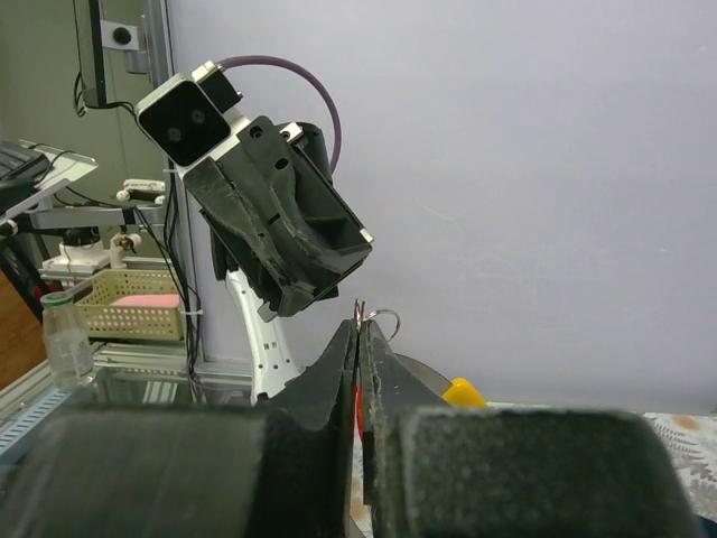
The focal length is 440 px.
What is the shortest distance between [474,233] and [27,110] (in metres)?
2.48

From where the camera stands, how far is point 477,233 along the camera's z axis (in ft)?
2.46

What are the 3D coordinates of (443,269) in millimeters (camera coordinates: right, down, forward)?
(142, -8, 777)

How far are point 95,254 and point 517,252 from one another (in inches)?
45.98

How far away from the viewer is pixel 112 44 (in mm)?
648

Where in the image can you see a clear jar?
(67, 342)

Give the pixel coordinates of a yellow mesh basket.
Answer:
[118, 303]

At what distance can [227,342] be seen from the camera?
85.6 cm

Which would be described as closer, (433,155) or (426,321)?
(433,155)

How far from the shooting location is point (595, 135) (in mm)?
683

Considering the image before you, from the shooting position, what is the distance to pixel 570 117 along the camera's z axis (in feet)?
2.22

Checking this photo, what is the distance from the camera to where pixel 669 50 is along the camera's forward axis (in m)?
0.64

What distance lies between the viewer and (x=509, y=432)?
3.3 centimetres

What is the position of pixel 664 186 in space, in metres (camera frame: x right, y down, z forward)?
(0.488, -0.141, 0.700)

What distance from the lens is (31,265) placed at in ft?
4.58

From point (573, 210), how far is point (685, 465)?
1.372 ft

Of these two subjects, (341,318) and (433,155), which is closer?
(433,155)

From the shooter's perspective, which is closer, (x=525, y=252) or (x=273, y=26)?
(x=273, y=26)

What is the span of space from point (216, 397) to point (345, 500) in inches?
33.05
